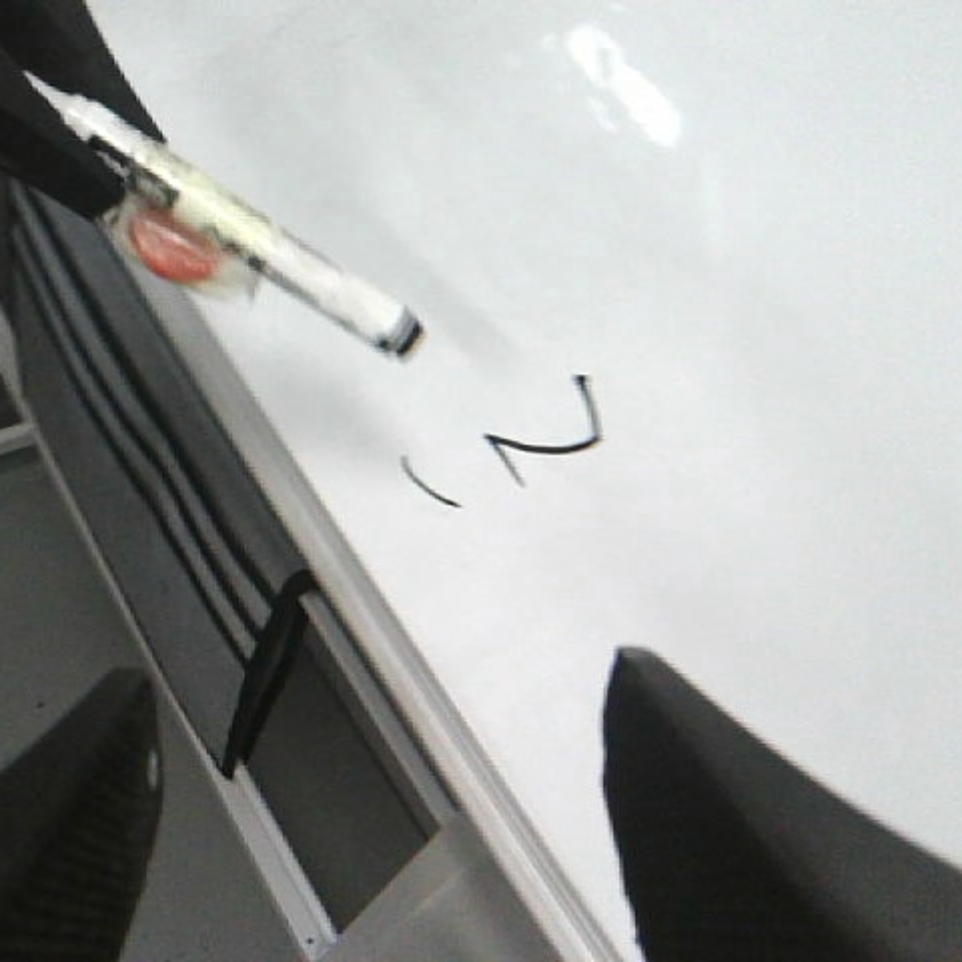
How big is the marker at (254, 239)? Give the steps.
Real size ≈ 10.8 cm
Opposite edges: (53, 105), (415, 346)
Size in the image = √((415 − 53)² + (346 − 105)²) = 435 px
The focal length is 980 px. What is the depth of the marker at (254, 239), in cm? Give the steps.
Distance = focal length × real size ÷ size in the image = 980 × 10.8 ÷ 435 = 24.3 cm
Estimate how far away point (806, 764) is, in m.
0.292
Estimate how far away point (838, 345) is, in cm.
29.0
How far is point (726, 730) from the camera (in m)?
0.092
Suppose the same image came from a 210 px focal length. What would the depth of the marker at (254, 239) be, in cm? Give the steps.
Distance = focal length × real size ÷ size in the image = 210 × 10.8 ÷ 435 = 5.2 cm
